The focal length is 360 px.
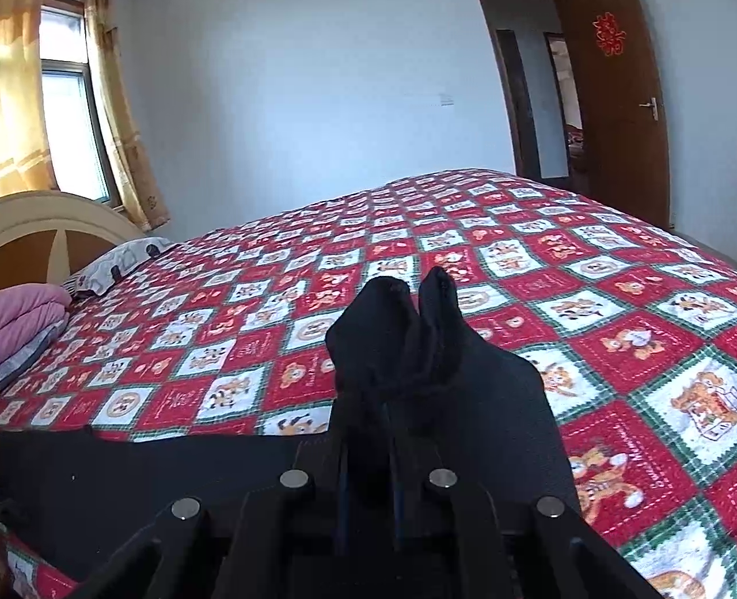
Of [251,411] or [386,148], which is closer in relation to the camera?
[251,411]

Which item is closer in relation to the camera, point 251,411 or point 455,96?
point 251,411

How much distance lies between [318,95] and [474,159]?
117.0cm

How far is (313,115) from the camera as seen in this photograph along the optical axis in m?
2.142

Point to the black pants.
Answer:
[399, 335]

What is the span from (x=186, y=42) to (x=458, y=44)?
1.926 m

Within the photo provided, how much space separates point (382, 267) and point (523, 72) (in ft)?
12.894

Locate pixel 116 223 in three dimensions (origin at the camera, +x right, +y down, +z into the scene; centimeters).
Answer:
(-131.8, -41.6, 148.0)

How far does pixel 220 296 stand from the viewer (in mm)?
662

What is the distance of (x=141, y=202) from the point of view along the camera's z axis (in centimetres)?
166.8

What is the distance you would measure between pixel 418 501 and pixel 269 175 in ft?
8.191

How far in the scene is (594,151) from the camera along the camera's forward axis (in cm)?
228.8

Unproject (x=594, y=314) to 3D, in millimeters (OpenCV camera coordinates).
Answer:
(225, 13, 300)

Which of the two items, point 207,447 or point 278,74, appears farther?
point 278,74

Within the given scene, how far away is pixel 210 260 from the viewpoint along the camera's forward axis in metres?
0.971

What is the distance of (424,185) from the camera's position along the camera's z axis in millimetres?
1318

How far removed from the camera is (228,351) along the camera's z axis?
0.456 metres

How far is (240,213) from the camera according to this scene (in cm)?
238.3

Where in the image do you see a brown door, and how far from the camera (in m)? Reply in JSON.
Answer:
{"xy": [618, 93], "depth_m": 1.706}
